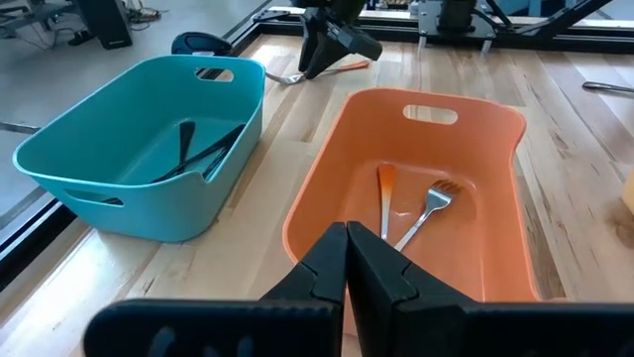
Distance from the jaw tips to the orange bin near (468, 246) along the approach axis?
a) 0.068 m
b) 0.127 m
b
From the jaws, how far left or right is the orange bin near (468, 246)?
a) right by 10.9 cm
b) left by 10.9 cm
a
